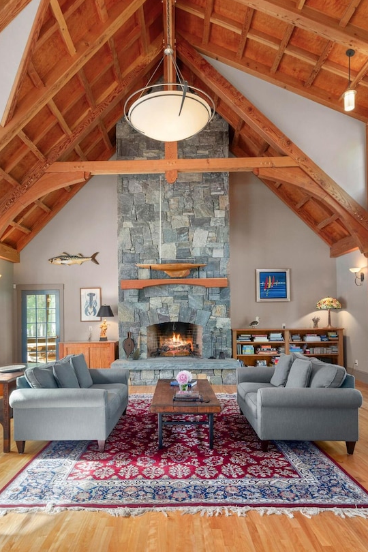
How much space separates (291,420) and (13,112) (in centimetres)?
516

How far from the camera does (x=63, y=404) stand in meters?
4.47

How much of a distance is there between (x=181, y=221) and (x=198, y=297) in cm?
156

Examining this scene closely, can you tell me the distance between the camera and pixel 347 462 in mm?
4368

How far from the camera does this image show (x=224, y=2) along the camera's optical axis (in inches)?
252

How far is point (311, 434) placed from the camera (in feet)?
14.5

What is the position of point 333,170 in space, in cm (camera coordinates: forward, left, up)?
(766, -253, 180)

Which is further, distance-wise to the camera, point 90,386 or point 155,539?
point 90,386

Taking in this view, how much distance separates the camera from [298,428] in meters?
4.44

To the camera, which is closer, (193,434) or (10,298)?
(193,434)

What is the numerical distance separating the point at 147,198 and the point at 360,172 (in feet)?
13.0

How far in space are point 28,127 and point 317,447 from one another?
6015 mm

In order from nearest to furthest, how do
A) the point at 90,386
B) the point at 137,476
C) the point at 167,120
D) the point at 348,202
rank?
the point at 137,476 < the point at 167,120 < the point at 90,386 < the point at 348,202

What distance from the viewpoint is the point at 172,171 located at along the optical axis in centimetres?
790

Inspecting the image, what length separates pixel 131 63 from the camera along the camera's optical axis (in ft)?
25.8

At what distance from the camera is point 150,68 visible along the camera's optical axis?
28.2 feet

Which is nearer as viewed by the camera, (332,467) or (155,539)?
(155,539)

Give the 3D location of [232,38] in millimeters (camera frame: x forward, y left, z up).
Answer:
(7138, -783, 3820)

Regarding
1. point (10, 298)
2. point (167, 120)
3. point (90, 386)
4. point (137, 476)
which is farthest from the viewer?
point (10, 298)

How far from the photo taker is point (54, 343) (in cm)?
1031

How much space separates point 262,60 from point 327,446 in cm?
584

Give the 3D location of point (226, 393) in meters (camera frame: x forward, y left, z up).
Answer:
(7.59, -0.70, -1.94)

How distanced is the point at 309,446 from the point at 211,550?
228cm
